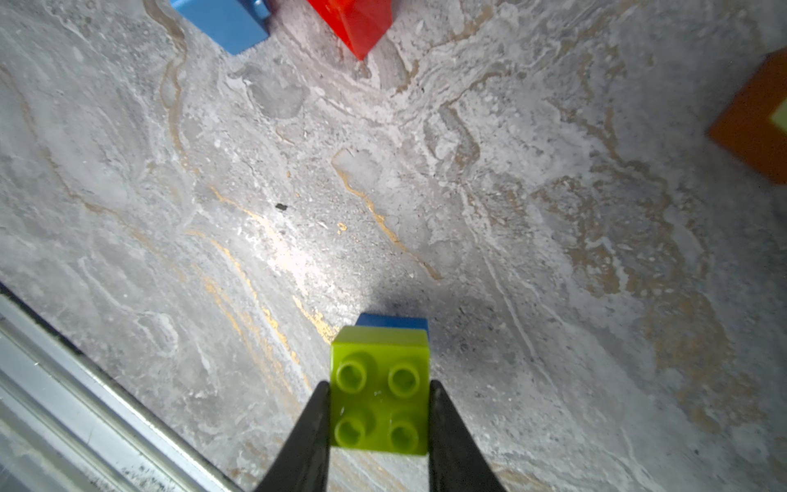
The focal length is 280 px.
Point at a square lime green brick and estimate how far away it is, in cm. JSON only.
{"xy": [378, 357], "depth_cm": 8.6}
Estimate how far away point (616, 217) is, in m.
0.11
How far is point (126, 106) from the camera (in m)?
0.13
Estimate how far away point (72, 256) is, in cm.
14.6
